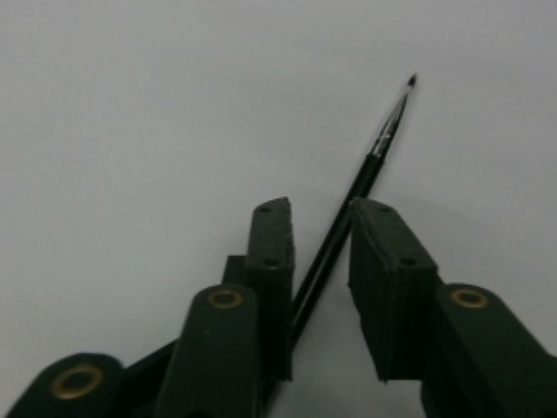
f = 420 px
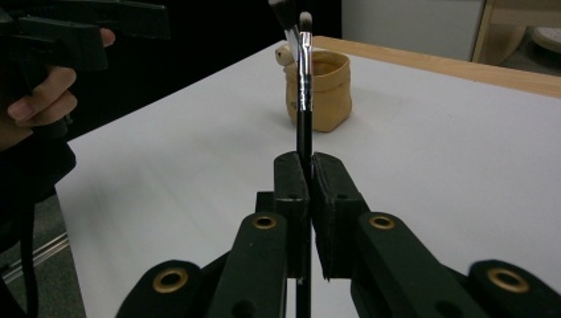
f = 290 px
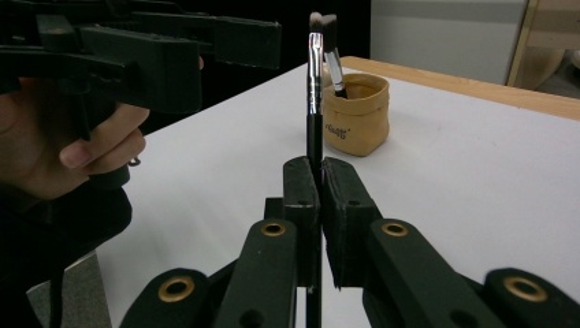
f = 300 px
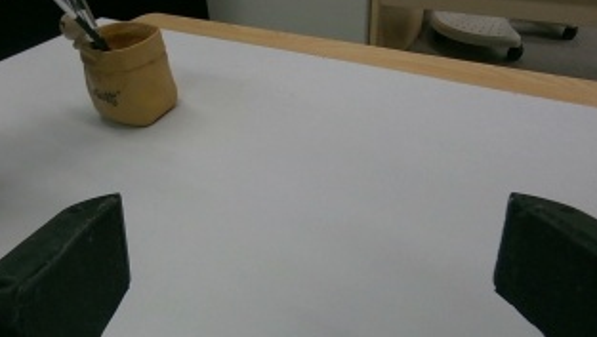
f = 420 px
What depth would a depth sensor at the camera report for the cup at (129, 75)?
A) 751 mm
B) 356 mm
B
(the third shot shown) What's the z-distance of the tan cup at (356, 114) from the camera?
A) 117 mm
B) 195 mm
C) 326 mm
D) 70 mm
C
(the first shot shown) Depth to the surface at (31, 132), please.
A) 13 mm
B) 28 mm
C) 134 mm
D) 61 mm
C
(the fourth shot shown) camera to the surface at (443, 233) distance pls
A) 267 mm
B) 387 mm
A
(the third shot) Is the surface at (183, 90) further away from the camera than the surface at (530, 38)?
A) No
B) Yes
A
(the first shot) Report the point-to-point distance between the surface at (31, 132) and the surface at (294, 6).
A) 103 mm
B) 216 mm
A
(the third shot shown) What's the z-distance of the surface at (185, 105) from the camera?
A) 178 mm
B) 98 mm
B
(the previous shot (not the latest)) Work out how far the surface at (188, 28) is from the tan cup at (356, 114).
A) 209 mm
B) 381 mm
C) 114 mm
A
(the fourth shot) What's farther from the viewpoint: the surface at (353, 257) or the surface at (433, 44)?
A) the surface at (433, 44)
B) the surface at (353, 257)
A
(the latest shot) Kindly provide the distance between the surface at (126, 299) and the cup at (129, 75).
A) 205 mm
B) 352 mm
A
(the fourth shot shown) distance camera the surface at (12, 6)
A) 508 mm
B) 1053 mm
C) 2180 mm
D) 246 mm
B
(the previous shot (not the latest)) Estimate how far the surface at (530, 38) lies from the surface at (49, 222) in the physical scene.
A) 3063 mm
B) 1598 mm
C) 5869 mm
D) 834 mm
B
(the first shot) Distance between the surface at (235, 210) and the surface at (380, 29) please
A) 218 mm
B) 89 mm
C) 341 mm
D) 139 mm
B
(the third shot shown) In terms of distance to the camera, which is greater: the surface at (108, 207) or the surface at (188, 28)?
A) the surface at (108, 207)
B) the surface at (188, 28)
A
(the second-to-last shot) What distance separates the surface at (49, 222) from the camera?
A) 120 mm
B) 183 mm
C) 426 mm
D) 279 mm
B
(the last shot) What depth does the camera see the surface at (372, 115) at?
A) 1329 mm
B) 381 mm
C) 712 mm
B
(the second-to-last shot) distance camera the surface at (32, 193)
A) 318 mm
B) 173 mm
B
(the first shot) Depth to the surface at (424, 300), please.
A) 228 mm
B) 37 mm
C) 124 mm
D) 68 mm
D
